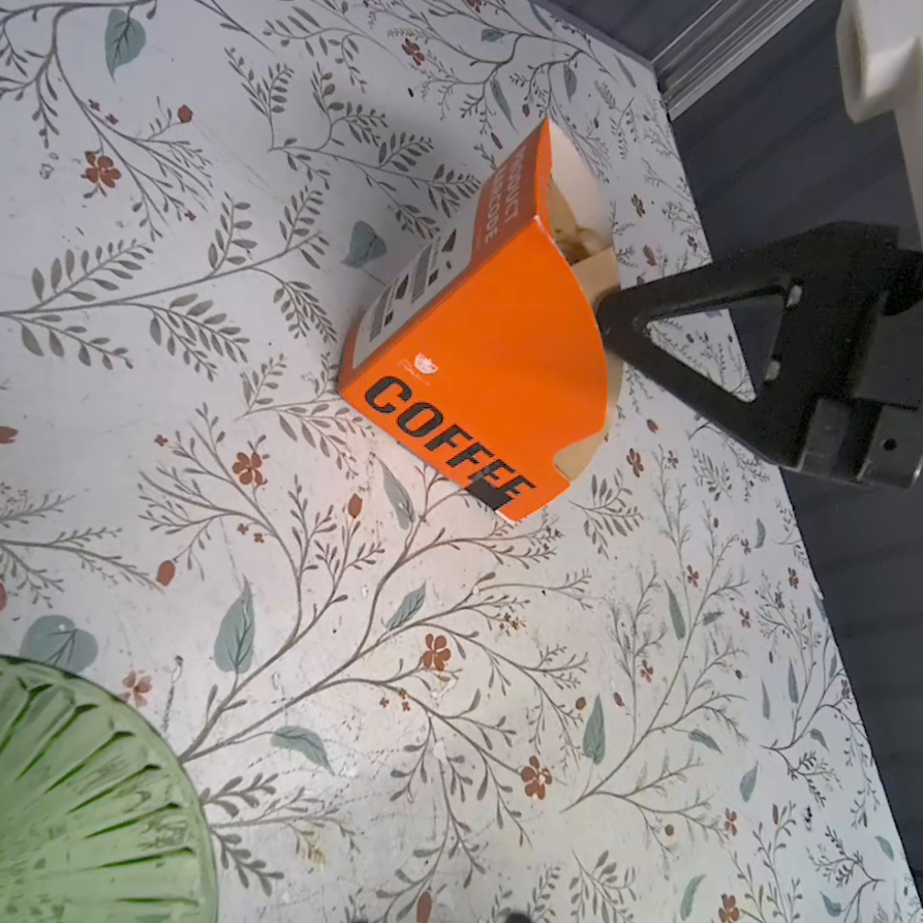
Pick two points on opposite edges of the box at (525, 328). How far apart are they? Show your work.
Real size ≈ 9.2 cm
Edge pixels: (429, 243), (612, 404)
Size in pixels = √((612 − 429)² + (404 − 243)²) = 244 px
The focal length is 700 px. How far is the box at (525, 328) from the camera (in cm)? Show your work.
Depth = focal length × real size ÷ size in pixels = 700 × 9.2 ÷ 244 = 26.4 cm
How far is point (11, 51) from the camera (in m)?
0.245
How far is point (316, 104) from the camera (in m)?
0.335
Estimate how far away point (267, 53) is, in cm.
32.2
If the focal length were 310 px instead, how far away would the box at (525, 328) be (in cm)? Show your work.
Depth = focal length × real size ÷ size in pixels = 310 × 9.2 ÷ 244 = 11.7 cm
